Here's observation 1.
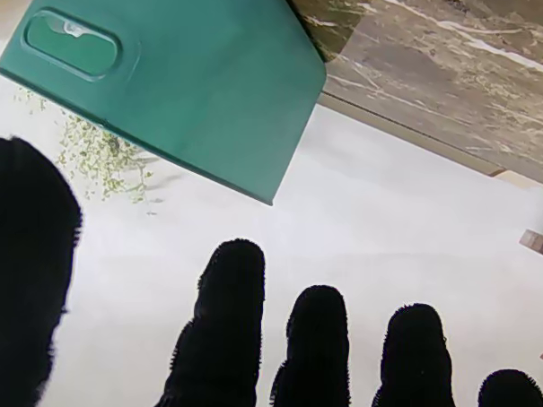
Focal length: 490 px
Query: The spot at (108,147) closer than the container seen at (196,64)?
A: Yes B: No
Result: B
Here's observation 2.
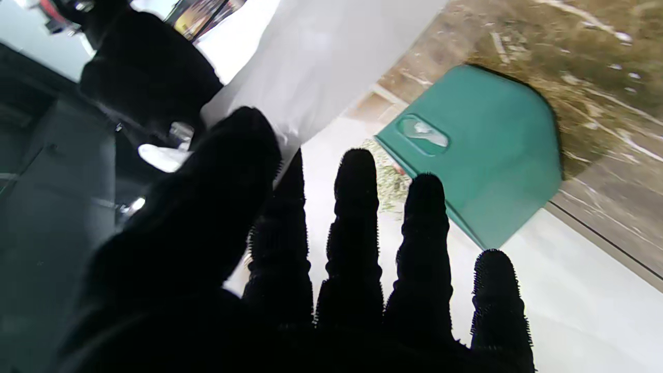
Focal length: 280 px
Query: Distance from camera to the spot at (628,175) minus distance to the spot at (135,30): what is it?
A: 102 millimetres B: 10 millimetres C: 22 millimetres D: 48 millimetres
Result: A
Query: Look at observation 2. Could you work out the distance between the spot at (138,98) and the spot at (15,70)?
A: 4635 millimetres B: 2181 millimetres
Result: A
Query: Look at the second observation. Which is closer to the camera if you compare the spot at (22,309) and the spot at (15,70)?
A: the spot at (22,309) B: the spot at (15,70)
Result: A
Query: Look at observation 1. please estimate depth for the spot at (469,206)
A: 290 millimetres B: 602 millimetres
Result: B
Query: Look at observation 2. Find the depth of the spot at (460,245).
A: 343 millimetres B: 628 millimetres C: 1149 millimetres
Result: B
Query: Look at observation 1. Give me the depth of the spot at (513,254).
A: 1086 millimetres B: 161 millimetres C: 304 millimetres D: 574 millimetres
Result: D
